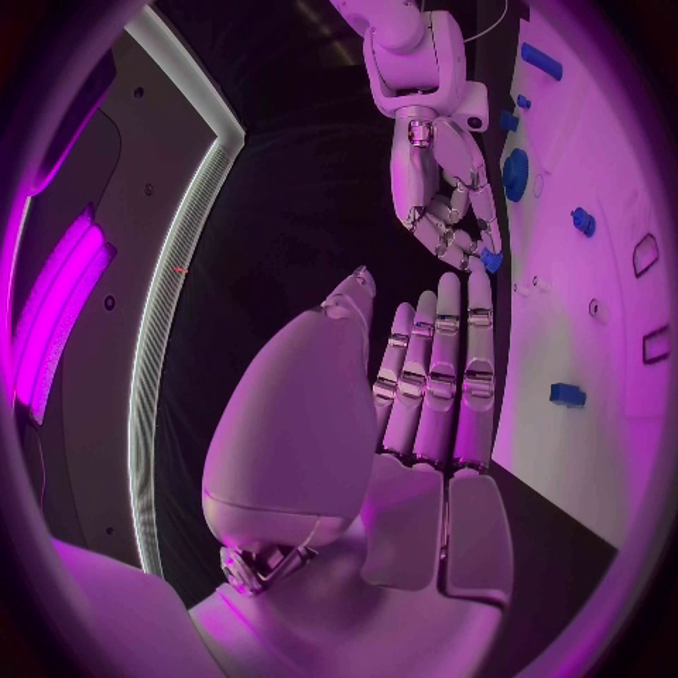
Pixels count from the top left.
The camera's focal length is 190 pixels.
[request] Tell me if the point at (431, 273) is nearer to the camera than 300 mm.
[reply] no
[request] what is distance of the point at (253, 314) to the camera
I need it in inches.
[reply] Around 31.1 in.
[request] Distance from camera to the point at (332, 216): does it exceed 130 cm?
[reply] no
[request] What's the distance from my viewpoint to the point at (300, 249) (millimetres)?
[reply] About 782 mm.
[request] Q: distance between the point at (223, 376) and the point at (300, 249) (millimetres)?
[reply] Roughly 576 mm.
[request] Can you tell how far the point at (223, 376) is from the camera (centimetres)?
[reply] 78.1 cm or so.
